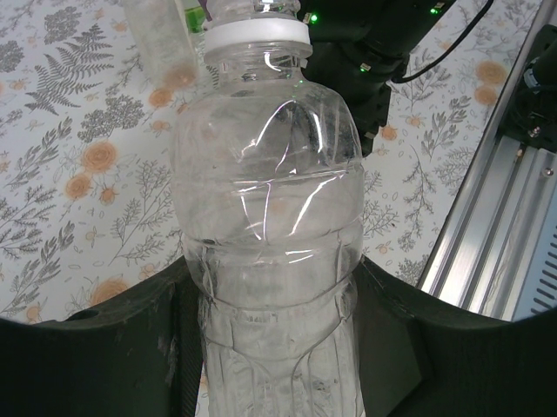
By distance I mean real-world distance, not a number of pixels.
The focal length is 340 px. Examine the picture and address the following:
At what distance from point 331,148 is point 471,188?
358 millimetres

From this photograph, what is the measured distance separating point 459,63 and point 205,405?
0.504 metres

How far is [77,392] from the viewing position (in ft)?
0.182

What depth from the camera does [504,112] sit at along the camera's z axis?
1.381ft

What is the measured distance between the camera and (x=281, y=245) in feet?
0.283

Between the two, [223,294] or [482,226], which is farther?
[482,226]

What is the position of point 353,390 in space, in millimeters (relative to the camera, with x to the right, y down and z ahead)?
(24, 56, 105)

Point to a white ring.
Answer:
(257, 36)

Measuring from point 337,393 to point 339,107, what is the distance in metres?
0.085

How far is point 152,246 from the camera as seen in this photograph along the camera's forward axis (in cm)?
36.0

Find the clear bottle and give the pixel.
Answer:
[265,200]

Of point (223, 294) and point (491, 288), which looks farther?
point (491, 288)

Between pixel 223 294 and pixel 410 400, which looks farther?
pixel 223 294

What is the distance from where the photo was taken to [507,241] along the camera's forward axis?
0.360 m

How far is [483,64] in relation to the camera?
45.0 cm

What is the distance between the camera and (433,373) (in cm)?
5.5

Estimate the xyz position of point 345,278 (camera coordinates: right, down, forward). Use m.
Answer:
(0.021, 0.021, 0.101)

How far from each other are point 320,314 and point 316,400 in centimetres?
2.7

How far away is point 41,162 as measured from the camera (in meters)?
0.399
